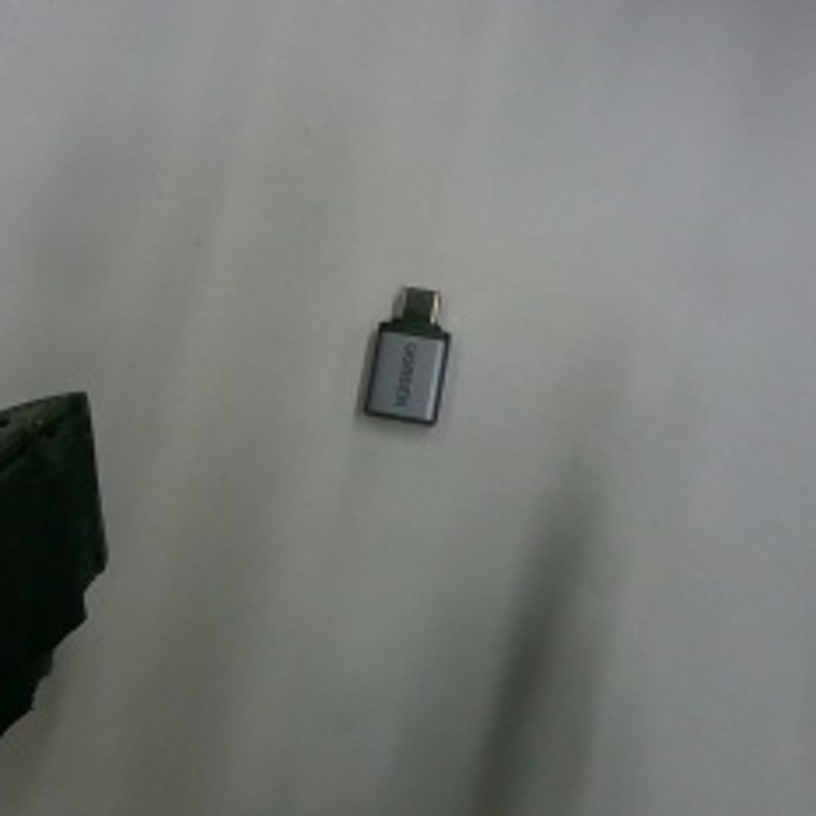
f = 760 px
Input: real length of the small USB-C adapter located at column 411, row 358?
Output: approx. 2.5 cm
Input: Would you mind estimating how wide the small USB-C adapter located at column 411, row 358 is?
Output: approx. 1.4 cm
